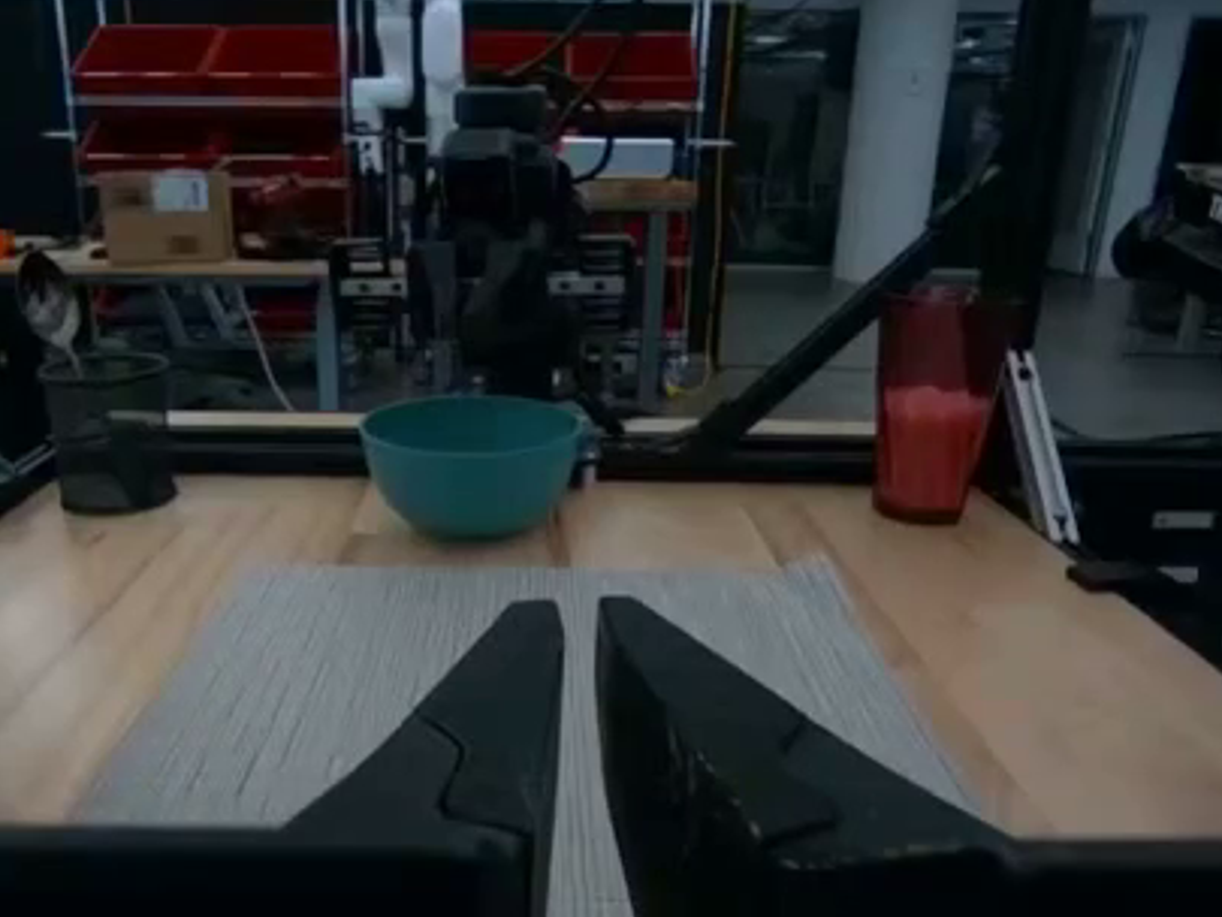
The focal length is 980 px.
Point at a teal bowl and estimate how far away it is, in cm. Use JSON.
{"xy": [442, 460], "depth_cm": 61.2}
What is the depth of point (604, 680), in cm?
9.9
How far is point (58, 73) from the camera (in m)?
4.37
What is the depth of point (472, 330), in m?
0.55
